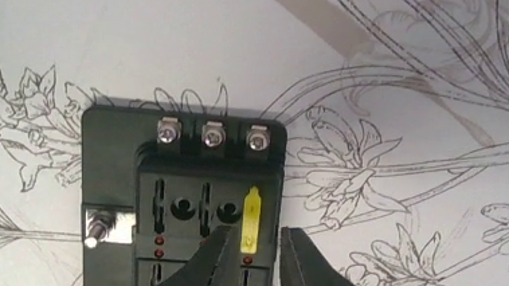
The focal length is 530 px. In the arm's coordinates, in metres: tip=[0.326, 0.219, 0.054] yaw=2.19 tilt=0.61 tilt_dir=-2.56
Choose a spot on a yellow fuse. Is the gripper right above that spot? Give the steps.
Yellow fuse: pixel (253, 199)
Where the gripper would land: (248, 211)
Error right in the image ≈ 0.002 m
Error up in the image ≈ 0.004 m
Image right, in the arm's axes = (cos(yaw), sin(yaw)) = (cos(2.19), sin(2.19)) = (-0.580, 0.814)
Image up, in the arm's axes = (-sin(yaw), cos(yaw)) = (-0.814, -0.580)
Move = error right * image right + error up * image up = 0.002 * (-0.580, 0.814) + 0.004 * (-0.814, -0.580) = (-0.004, -0.001) m
Target = tip + move = (0.326, 0.219) + (-0.004, -0.001) = (0.322, 0.218) m
Distance to move = sqrt((-0.004)^2 + (-0.001)^2) = 0.004 m
Lined up (within 0.02 m)? 0.004 < 0.02, so yes
